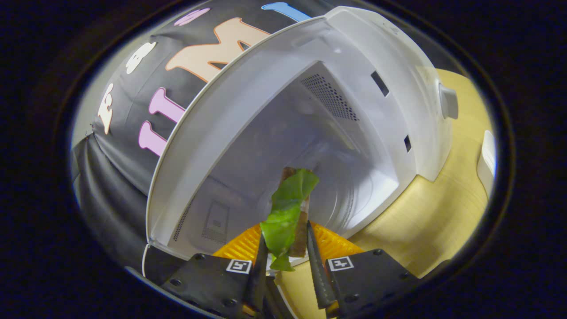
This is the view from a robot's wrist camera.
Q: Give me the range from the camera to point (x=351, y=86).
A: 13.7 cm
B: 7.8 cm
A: B
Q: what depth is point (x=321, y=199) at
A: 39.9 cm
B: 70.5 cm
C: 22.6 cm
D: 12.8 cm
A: C
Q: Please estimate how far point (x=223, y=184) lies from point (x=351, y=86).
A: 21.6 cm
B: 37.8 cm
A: B
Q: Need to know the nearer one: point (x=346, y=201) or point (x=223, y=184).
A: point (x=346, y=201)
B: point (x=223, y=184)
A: A
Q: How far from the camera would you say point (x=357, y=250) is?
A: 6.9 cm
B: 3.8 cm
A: A
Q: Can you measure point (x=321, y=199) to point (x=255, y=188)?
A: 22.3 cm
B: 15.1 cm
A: A
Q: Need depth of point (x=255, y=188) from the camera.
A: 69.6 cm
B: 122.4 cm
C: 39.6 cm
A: C
